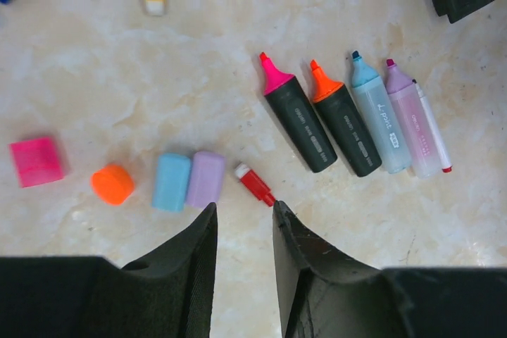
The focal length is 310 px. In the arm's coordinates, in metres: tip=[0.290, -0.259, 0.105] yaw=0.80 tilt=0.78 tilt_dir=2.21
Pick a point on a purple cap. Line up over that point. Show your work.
Purple cap: pixel (208, 172)
Where the gripper would land: (228, 181)
Gap right in the image ≈ -0.016 m
Gap up in the image ≈ 0.009 m
Image right, in the arm's axes = (cos(yaw), sin(yaw)) = (cos(0.80), sin(0.80)) = (0.697, 0.717)
Image up, in the arm's axes = (-sin(yaw), cos(yaw)) = (-0.717, 0.697)
Move = gap right · image right + gap up · image up = -0.016 · (0.697, 0.717) + 0.009 · (-0.717, 0.697) = (-0.018, -0.005) m
New position = tip + move = (0.290, -0.259) + (-0.018, -0.005) = (0.272, -0.264) m
Length of the move = √((-0.018)² + (-0.005)²) = 0.019 m
Lined up to begin with (within 0.02 m)? 0.019 < 0.02, so yes
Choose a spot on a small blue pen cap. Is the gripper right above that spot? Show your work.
Small blue pen cap: pixel (172, 175)
Where the gripper would land: (228, 181)
Gap right in the image ≈ -0.041 m
Gap up in the image ≈ 0.008 m
Image right, in the arm's axes = (cos(yaw), sin(yaw)) = (cos(0.80), sin(0.80)) = (0.697, 0.717)
Image up, in the arm's axes = (-sin(yaw), cos(yaw)) = (-0.717, 0.697)
Move = gap right · image right + gap up · image up = -0.041 · (0.697, 0.717) + 0.008 · (-0.717, 0.697) = (-0.034, -0.024) m
New position = tip + move = (0.290, -0.259) + (-0.034, -0.024) = (0.256, -0.283) m
Length of the move = √((-0.034)² + (-0.024)²) = 0.042 m
Lined up (within 0.02 m)? 0.042 ≥ 0.02, so no
